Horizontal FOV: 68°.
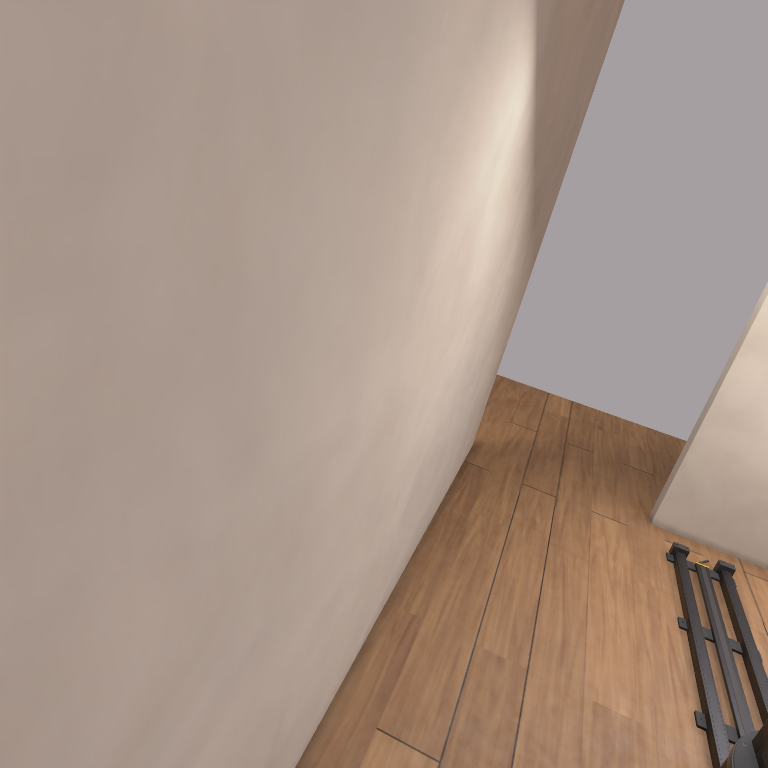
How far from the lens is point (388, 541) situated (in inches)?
58.97

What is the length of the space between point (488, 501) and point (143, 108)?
259.8 cm

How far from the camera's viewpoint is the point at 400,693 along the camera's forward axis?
5.331 ft

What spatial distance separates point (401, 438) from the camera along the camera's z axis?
3.824 ft

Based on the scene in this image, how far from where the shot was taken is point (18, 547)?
11.59 inches

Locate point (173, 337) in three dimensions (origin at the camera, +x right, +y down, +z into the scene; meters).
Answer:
(-0.131, -0.029, 0.353)

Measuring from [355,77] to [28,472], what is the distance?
370 millimetres

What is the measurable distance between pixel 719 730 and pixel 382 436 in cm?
158.7

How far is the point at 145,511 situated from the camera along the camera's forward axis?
39.1 centimetres

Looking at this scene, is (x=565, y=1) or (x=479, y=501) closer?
(x=565, y=1)

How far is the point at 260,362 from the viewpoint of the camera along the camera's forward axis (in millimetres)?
473

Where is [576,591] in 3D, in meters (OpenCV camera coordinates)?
(0.761, 0.820, 2.238)

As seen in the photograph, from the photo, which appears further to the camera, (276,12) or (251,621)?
(251,621)

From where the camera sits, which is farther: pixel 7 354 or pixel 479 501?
pixel 479 501

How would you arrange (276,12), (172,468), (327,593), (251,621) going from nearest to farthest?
1. (276,12)
2. (172,468)
3. (251,621)
4. (327,593)

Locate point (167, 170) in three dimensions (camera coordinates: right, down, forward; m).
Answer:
(-0.114, -0.113, 0.299)

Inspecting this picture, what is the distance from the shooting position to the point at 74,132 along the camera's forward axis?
242 mm

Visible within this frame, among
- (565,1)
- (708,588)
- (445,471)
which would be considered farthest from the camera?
(708,588)

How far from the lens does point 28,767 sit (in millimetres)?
369

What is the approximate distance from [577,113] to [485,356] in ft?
3.31

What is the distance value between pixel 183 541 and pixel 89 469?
154 mm

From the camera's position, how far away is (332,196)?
0.49 m

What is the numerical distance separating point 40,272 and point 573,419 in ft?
13.17
